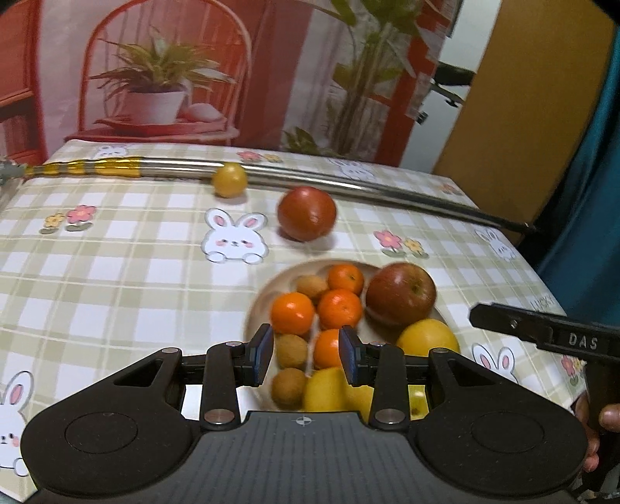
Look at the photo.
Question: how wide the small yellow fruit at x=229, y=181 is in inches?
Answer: 1.7

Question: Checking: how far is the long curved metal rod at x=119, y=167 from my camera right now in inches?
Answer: 13.7

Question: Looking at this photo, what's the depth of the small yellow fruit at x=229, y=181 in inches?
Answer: 13.8

